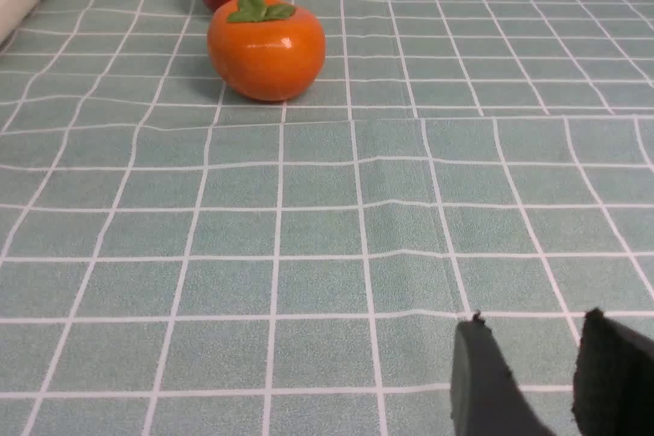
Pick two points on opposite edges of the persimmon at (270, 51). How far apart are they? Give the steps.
Actual size ~ 8.3 cm
Edges: (208, 51), (326, 51)
Size in pixels = 326 - 208 = 118 px
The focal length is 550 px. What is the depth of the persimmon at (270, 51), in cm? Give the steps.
Distance = focal length * actual size / size in pixels = 550 * 8.3 / 118 = 38.7 cm
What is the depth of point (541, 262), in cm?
29.3
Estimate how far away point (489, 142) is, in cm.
37.0
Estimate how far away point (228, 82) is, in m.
0.398
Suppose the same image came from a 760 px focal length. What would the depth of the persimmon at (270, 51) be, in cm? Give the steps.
Distance = focal length * actual size / size in pixels = 760 * 8.3 / 118 = 53.5 cm
